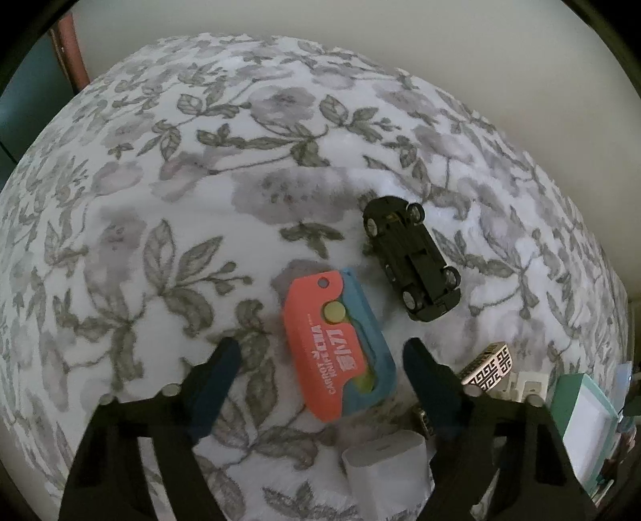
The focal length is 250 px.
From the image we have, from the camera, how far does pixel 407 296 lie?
0.12 meters

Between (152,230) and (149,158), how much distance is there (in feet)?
0.26

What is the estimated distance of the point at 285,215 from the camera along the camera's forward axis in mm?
148

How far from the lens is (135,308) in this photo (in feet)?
0.39

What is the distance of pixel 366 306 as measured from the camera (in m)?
0.12

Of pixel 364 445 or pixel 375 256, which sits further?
pixel 375 256

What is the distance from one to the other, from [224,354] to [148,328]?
68 mm

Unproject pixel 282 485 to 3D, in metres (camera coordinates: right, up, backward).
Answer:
(-0.021, -0.118, -0.100)

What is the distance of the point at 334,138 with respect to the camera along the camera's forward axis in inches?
6.85

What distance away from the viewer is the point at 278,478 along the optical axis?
101mm

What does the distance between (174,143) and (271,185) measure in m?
0.11

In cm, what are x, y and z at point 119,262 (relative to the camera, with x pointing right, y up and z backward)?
(-13.3, 0.9, -12.5)

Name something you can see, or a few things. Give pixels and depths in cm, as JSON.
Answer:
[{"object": "white charger block", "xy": [387, 465], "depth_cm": 8.7}, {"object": "black toy car", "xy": [413, 262], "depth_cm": 12.0}, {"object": "orange-and-blue utility knife", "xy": [338, 347], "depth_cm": 10.9}]

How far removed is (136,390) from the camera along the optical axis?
0.341ft

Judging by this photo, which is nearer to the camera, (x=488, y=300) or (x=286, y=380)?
(x=286, y=380)

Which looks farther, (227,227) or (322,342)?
(227,227)

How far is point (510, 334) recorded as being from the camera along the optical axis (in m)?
0.14

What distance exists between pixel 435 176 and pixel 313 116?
11.5 centimetres
